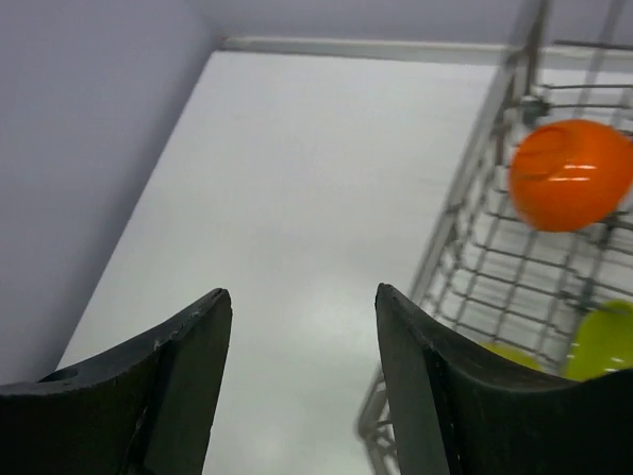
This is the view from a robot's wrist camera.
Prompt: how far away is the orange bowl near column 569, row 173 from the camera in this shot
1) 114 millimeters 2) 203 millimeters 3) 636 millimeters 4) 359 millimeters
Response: 4

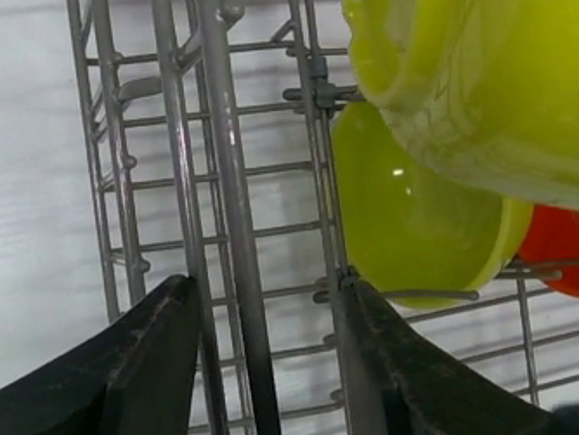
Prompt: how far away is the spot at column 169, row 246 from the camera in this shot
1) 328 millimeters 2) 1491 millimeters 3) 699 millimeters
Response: 1

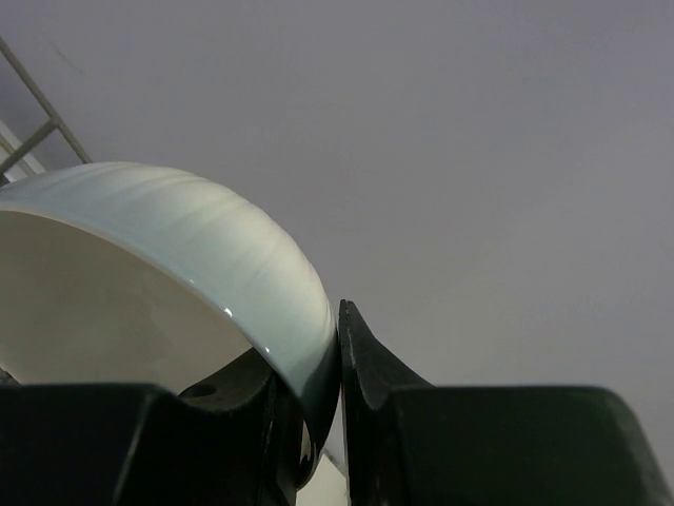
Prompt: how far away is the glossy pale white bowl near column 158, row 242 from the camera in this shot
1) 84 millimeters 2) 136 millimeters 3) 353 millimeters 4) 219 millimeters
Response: 1

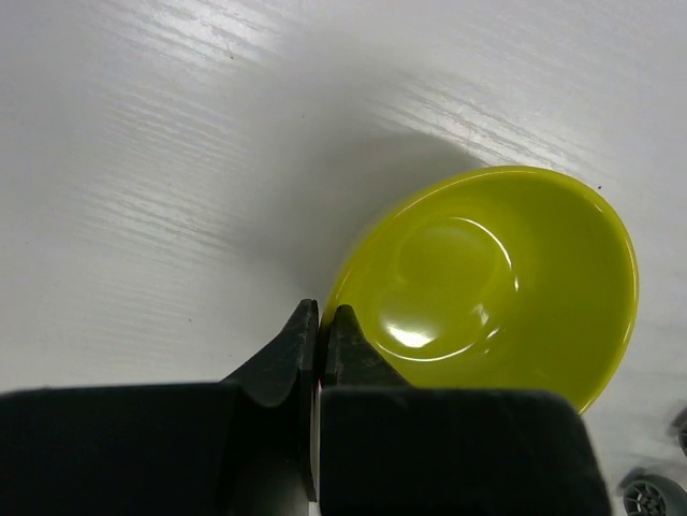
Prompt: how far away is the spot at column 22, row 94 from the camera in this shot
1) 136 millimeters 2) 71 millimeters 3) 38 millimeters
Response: 1

